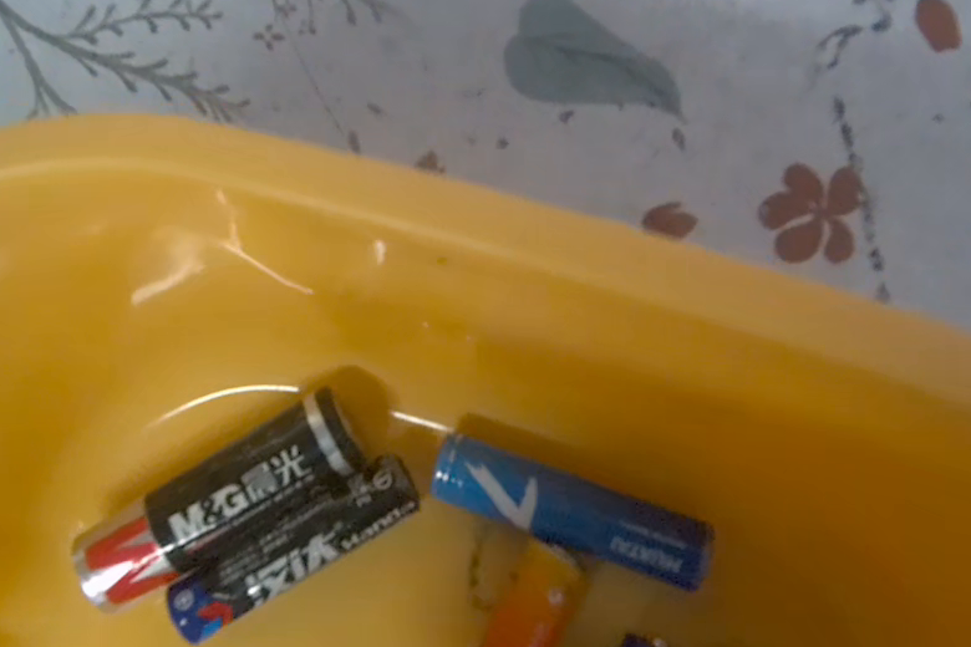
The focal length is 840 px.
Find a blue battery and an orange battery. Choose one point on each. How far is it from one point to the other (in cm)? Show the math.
Blue battery: pixel (497, 484), depth ≈ 13.1 cm
Orange battery: pixel (547, 582), depth ≈ 13.0 cm
Offset across the image ≈ 1.6 cm
Depth offset = 13.1 - 13.0 = 0.1 cm
Distance = √(offset across the image² + depth offset²) = √(1.6² + 0.1²) = 1.6 cm
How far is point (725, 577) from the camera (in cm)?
13.4
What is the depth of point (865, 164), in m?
0.141
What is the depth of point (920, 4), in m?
0.143
